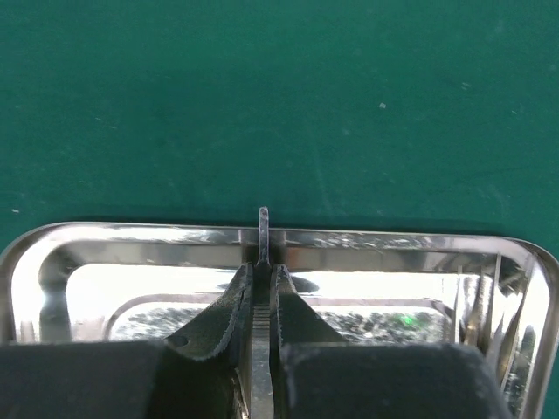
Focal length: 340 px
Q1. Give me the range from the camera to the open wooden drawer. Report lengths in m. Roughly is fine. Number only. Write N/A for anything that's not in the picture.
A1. N/A

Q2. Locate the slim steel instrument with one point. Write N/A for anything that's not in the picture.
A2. column 263, row 263

